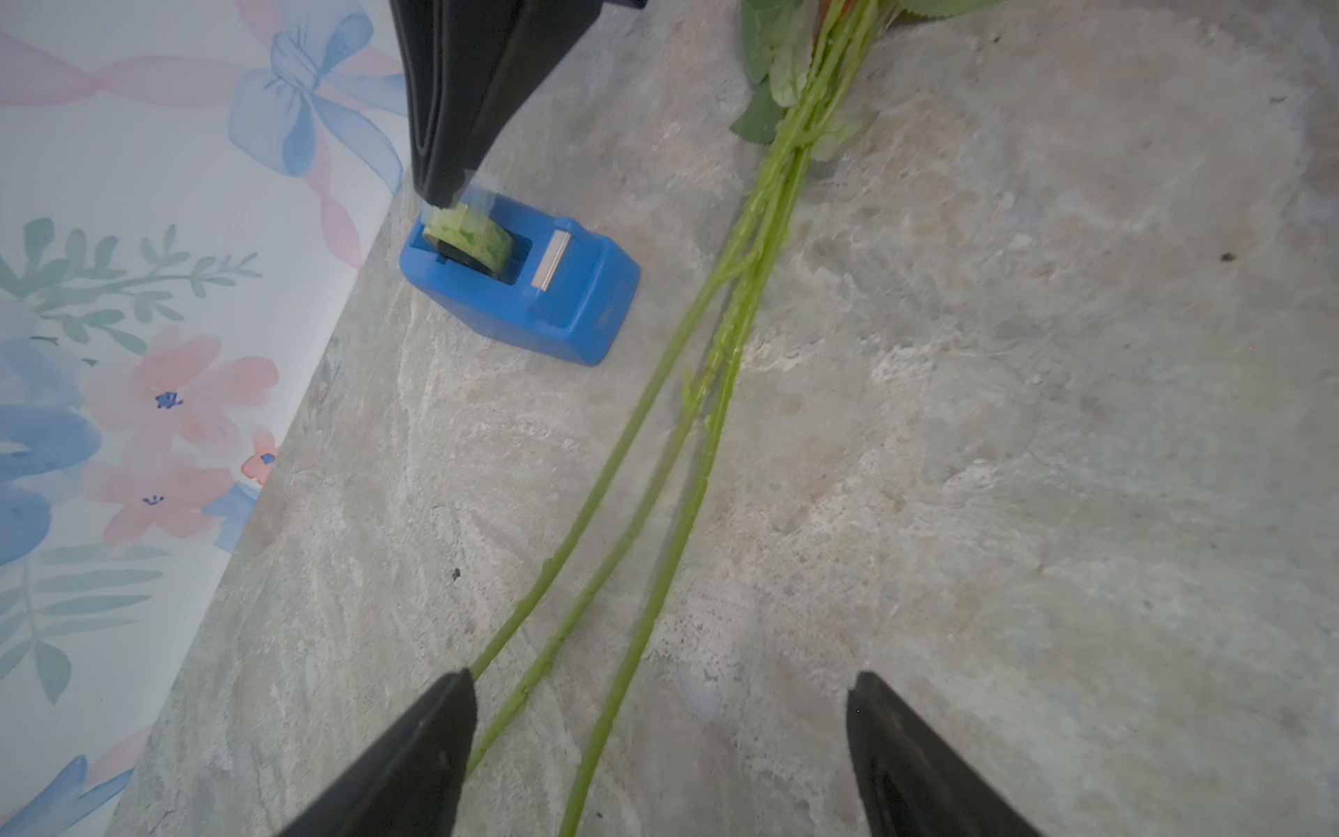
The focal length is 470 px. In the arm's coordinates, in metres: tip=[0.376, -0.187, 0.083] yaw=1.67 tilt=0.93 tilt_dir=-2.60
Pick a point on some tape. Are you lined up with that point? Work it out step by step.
Tape: at (470, 236)
Spot straight below the gripper: (769, 656)
Offset right in the image ≈ -0.104 m
Offset up in the image ≈ 0.160 m
Image right, in the arm's axes = (cos(yaw), sin(yaw)) = (cos(1.67), sin(1.67)) = (-0.099, 0.995)
Image up, in the arm's axes = (-sin(yaw), cos(yaw)) = (-0.995, -0.099)
Move = offset right × image right + offset up × image up = -0.104 × (-0.099, 0.995) + 0.160 × (-0.995, -0.099) = (-0.149, -0.119) m
Goal = tip + move = (0.376, -0.187) + (-0.149, -0.119) = (0.227, -0.306) m
Distance to move = √((-0.149)² + (-0.119)²) = 0.191 m
Lined up (within 0.02 m)? 0.191 ≥ 0.02, so no
